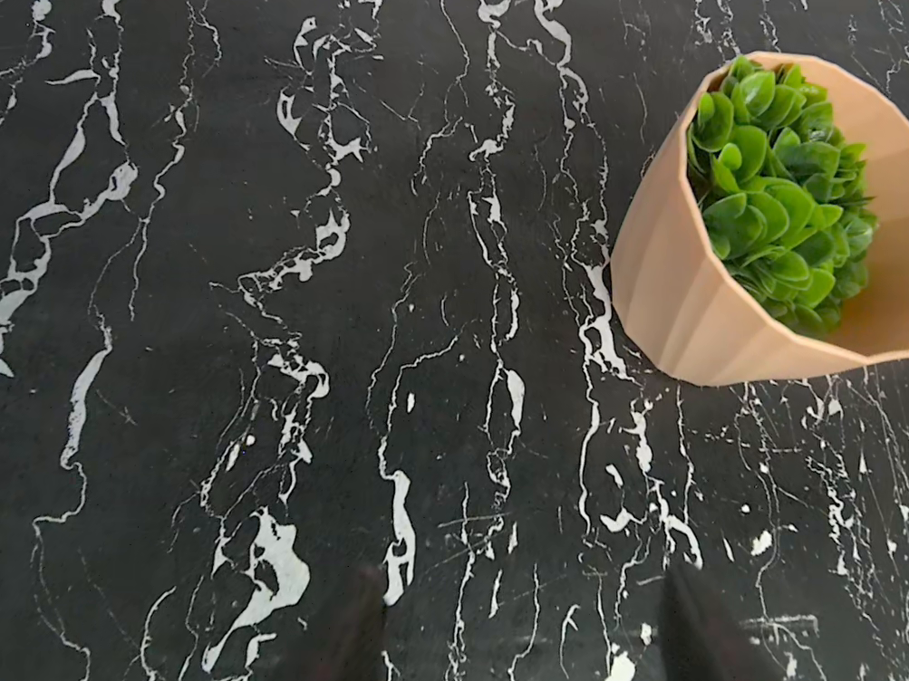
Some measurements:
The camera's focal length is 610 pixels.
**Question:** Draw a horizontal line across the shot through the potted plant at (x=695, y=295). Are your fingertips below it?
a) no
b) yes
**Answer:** b

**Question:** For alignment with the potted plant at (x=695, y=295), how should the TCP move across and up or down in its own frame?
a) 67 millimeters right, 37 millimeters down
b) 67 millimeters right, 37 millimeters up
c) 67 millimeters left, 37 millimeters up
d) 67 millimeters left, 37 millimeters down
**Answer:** a

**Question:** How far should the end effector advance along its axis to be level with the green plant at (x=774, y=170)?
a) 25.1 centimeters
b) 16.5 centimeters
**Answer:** b

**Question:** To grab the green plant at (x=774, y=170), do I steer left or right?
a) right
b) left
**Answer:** a

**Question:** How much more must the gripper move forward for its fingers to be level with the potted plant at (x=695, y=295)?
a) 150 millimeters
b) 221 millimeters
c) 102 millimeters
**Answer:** a

